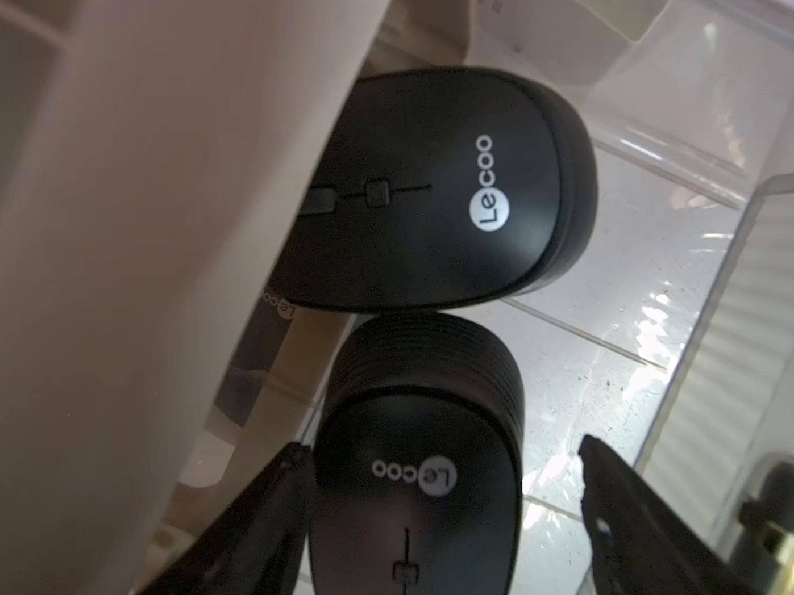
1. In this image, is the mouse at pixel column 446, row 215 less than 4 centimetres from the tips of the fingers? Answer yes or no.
No.
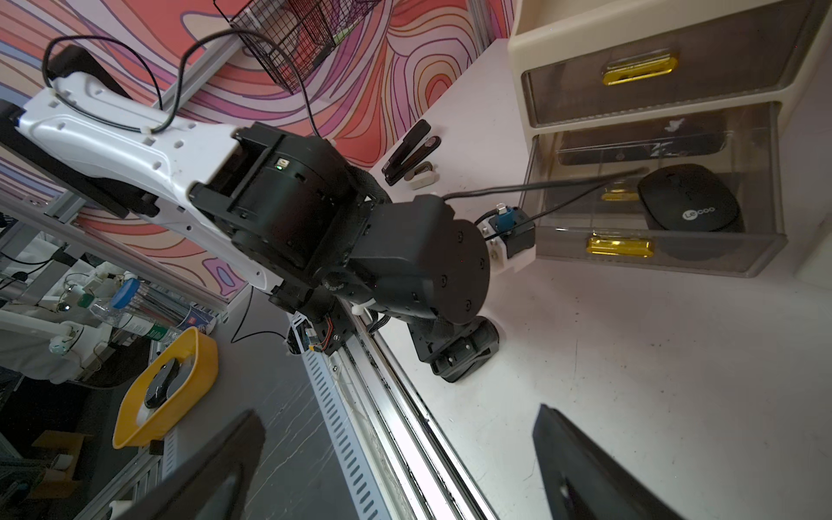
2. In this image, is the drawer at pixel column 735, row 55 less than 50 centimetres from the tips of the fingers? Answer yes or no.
Yes.
